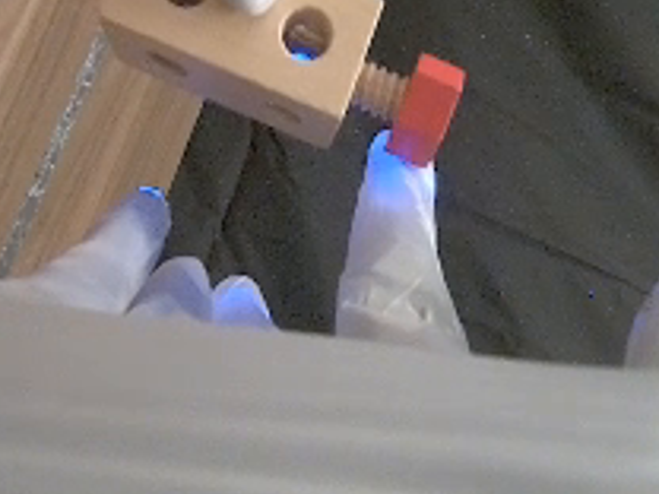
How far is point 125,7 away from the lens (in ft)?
0.525

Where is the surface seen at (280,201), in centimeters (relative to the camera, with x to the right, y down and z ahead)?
(-4.4, -3.9, 62.9)

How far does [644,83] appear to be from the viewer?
2.311 feet

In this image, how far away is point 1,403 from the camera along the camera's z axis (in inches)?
2.57

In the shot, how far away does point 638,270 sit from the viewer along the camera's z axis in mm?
663

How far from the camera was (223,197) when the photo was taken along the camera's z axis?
62.2 centimetres

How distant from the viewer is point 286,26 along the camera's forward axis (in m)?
0.163

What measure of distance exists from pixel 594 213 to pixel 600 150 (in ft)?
0.201

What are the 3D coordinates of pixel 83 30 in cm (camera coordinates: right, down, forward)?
(-11.8, -9.7, 33.7)

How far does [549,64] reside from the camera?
2.280 ft

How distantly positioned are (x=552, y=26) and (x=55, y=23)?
0.541 metres

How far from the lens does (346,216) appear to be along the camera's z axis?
0.634 metres

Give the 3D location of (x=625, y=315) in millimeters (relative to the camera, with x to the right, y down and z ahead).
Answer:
(274, 57, 652)

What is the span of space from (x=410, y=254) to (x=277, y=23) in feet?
0.192

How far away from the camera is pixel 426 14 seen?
0.689 m
